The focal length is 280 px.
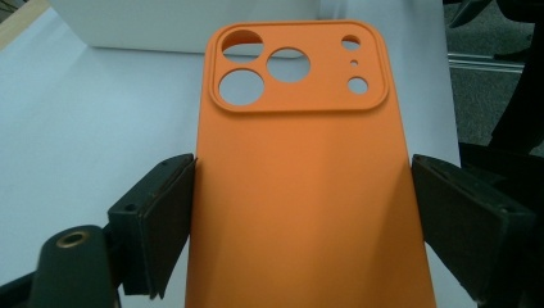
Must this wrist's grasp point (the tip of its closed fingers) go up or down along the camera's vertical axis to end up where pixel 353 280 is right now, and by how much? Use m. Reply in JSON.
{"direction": "down", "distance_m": 0.027}

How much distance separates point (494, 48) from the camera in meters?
1.147

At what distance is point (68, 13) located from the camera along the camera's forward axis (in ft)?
0.903

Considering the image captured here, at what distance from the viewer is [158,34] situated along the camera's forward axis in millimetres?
277

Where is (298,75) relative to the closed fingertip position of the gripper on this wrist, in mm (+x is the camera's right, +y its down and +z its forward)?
(15, -83, 151)

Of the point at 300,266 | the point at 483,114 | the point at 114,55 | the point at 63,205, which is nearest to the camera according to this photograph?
the point at 300,266

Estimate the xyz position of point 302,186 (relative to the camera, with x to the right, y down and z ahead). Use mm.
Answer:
(9, 10, 84)

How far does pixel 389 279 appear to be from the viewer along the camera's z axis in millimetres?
75

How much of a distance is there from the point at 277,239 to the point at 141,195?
0.038 meters

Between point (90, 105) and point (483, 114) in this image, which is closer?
point (90, 105)

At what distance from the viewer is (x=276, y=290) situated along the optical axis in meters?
0.074

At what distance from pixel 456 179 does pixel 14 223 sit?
28.5 centimetres

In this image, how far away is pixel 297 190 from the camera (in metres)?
0.084

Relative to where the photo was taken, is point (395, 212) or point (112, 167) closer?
point (395, 212)

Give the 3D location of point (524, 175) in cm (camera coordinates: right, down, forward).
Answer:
(32.6, 2.7, 35.8)

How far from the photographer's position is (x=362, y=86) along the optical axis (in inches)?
9.72

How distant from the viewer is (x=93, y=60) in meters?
0.308

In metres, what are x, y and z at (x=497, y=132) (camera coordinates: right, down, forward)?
(0.344, -0.033, 0.423)

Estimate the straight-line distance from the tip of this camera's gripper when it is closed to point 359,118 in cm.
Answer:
3.5

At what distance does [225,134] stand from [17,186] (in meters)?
0.242

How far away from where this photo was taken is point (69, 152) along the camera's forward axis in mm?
243

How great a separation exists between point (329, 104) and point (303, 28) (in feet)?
0.111

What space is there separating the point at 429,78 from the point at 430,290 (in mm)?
220

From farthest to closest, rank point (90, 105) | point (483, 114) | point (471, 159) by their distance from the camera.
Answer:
point (483, 114) > point (471, 159) > point (90, 105)

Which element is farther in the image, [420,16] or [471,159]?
[471,159]

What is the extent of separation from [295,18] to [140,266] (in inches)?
8.83

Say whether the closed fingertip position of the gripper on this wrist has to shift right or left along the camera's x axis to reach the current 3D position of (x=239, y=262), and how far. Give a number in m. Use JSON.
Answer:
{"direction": "left", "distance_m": 0.019}
